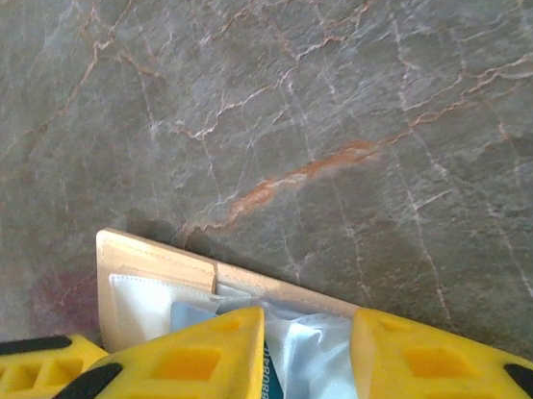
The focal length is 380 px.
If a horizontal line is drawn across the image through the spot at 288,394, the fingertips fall above it.
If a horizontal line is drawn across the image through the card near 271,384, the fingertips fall above it.
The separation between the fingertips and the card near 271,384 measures 2.3 cm.
